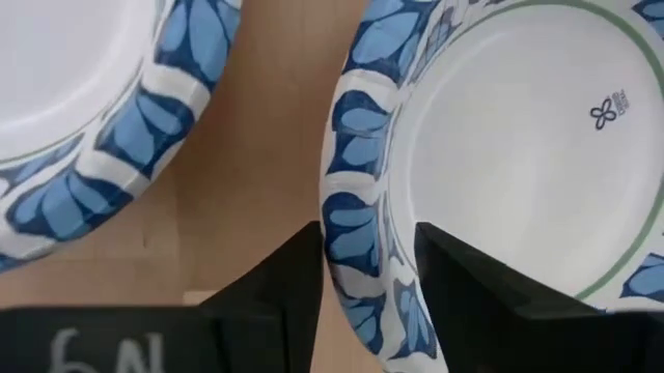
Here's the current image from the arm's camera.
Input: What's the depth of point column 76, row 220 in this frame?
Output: 8.9 centimeters
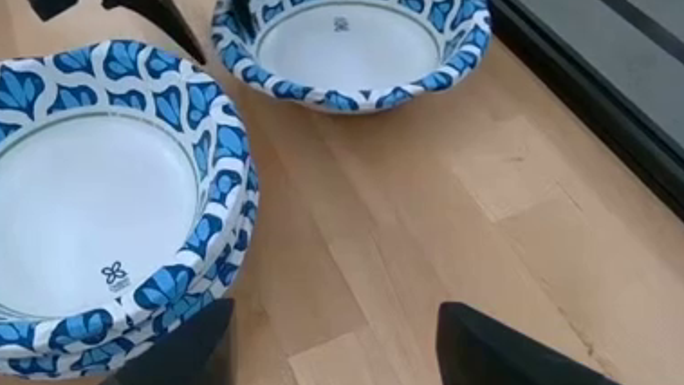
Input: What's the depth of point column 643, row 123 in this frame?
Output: 39.1 centimeters
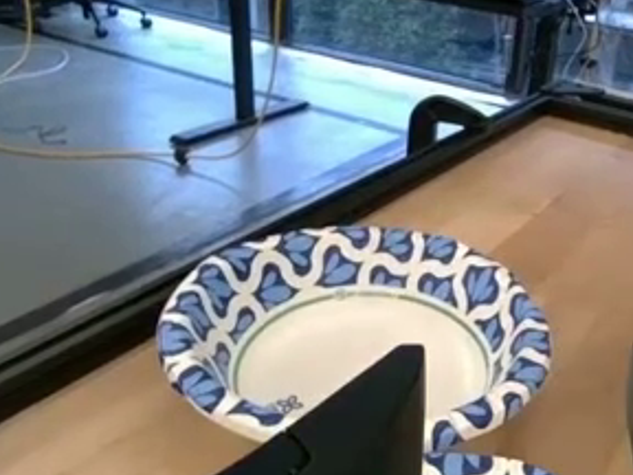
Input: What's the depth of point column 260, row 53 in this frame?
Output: 405.0 centimeters
